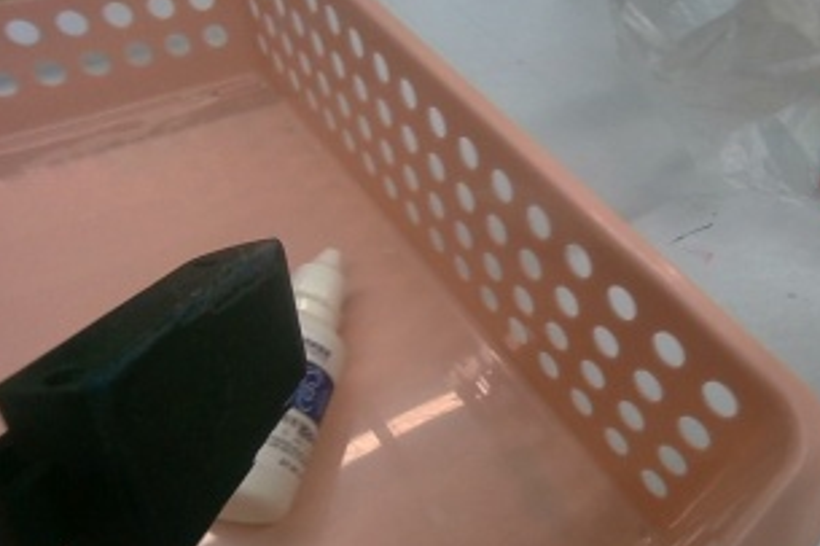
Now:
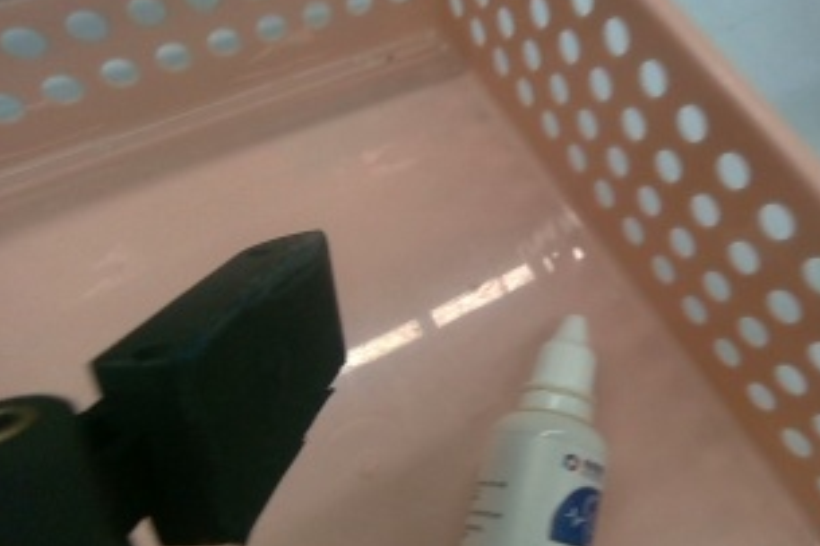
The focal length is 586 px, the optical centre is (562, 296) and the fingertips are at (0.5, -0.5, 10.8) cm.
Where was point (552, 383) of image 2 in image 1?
[304, 290]
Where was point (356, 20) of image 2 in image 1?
[178, 60]
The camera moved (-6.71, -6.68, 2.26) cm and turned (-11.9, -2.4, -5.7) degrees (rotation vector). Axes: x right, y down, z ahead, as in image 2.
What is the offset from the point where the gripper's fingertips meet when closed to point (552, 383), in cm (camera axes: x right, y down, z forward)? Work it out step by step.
Same point in image 1: (304, 290)
Lens distortion: small
With the camera's turn undone = (304, 290) rotated by (11.9, 2.4, 5.7) degrees = (334, 143)
Disparity in y = 143 - 383 = -240 px
Pixels from centre = 143 - 296 = -153 px
Depth = (focal length * move down - pixels from centre * move ahead) / disparity = (586 * (-6.68) - (-153) * 2.26) / (-240) = (-3914.48 - (-345.78)) / (-240) = -3568.7 / (-240) = 14.9 cm
Right of the camera = (x - centre x) * depth / focal length = (552 - 562) * 14.9 / 586 = -0.3 cm
Down from the camera = (y - centre y) * depth / focal length = (383 - 296) * 14.9 / 586 = 2.2 cm
Offset = (right, down, depth) - fingertips = (-0.3, 2.2, 14.9) - (0.5, -0.5, 10.8) = (-0.8, 2.7, 4.1) cm
Between the fingers? no
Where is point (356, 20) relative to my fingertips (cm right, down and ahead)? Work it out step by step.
Same point in image 1: (178, 60)
Lens distortion: small
With the camera's turn undone = (178, 60) rotated by (11.9, 2.4, 5.7) degrees = (202, -129)
Disparity in x = 202 - 356 = -154 px
Pixels from centre = 202 - 562 = -360 px
Depth = (focal length * move right - pixels from centre * move ahead) / disparity = (586 * (-6.71) - (-360) * 2.26) / (-154) = (-3932.06 - (-813.6)) / (-154) = -3118.46 / (-154) = 20.2 cm
Right of the camera: about -7.2 cm
Down from the camera: about -9.7 cm
Offset = (right, down, depth) - fingertips = (-7.2, -9.7, 20.2) - (0.5, -0.5, 10.8) = (-7.7, -9.2, 9.4) cm
Between the fingers? no
